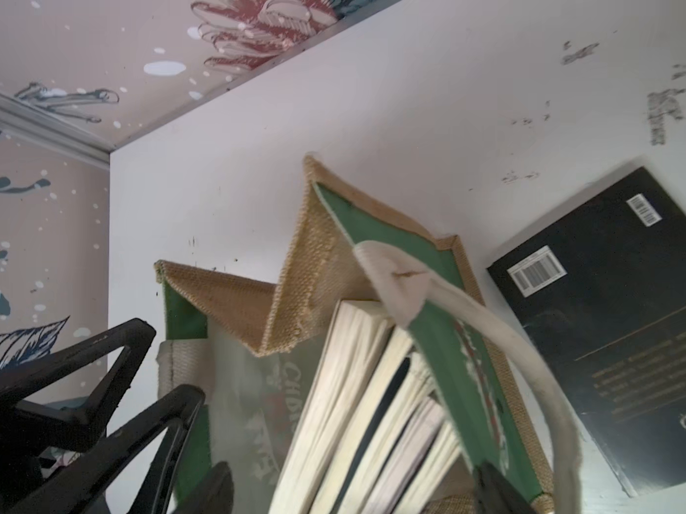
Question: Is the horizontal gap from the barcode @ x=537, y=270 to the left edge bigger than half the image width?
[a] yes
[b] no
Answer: a

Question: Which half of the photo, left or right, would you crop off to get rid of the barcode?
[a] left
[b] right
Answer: b

